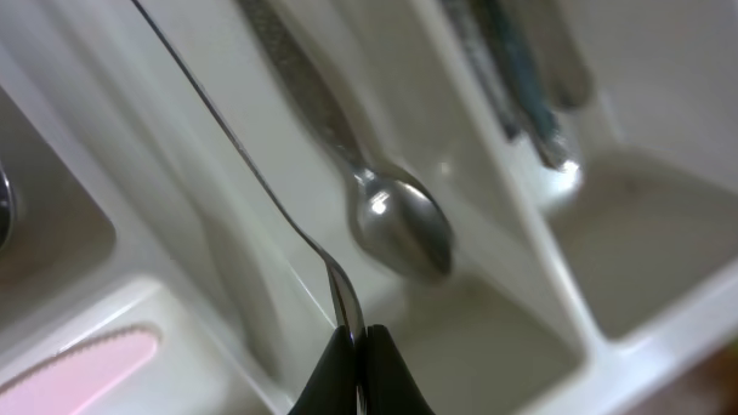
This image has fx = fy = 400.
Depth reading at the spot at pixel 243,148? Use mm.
roughly 133mm
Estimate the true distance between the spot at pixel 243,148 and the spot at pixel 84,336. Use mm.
roughly 85mm
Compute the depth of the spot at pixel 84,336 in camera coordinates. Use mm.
roughly 134mm
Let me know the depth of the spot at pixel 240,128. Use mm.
roughly 131mm
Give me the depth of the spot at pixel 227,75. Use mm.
roughly 128mm
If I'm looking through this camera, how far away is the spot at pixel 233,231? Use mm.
roughly 137mm
